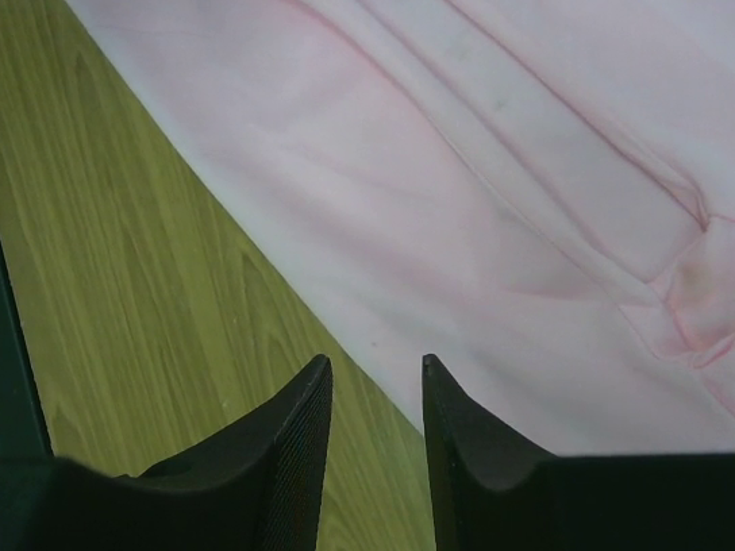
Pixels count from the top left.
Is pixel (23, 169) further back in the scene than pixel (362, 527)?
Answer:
Yes.
